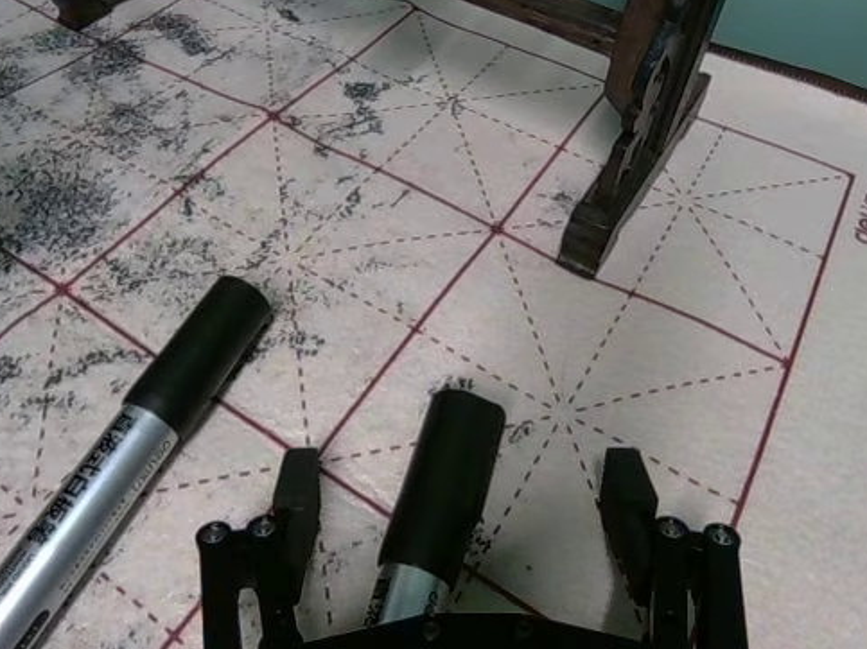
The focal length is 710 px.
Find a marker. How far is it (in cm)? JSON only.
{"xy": [24, 596], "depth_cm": 14.7}
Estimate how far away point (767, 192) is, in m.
0.249
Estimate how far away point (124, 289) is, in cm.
21.5
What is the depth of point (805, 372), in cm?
20.1
